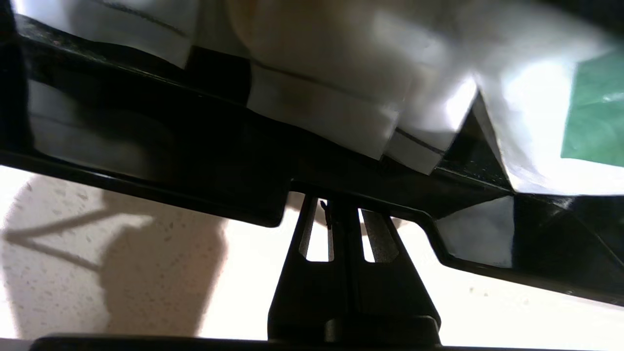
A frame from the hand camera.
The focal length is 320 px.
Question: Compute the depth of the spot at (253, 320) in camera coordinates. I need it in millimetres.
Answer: approx. 207 mm

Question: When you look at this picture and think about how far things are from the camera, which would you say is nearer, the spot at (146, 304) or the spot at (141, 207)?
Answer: the spot at (141, 207)

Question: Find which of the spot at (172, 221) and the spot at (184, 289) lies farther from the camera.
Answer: the spot at (184, 289)

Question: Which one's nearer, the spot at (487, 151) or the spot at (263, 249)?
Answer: the spot at (487, 151)

